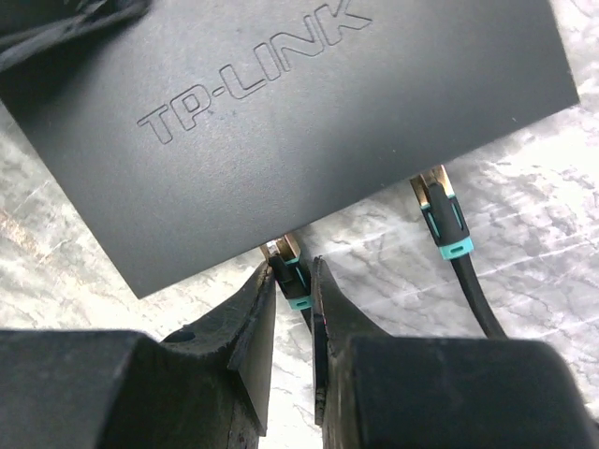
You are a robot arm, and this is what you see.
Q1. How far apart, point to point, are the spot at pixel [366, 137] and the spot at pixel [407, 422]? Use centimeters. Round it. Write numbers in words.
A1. nine centimetres

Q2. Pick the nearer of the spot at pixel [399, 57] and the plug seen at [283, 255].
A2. the spot at pixel [399, 57]

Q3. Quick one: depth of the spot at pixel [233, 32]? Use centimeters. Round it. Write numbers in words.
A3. ten centimetres

